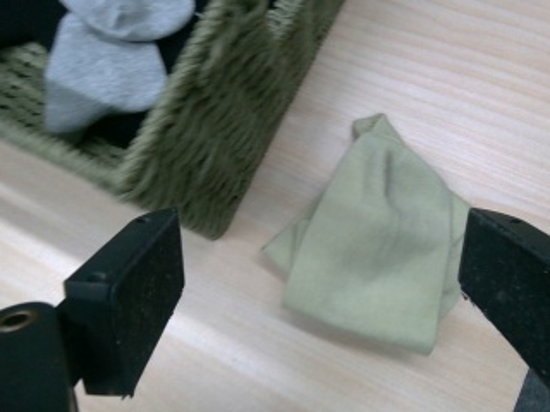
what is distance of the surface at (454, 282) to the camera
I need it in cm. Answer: Approx. 20.6cm
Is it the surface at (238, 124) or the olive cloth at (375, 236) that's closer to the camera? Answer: The surface at (238, 124)
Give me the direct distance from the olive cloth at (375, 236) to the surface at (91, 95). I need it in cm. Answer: Approx. 19.0cm
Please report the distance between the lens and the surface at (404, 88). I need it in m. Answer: Approx. 0.230m
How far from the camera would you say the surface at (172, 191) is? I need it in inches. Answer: Approx. 5.7in
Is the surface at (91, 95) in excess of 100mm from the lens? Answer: Yes
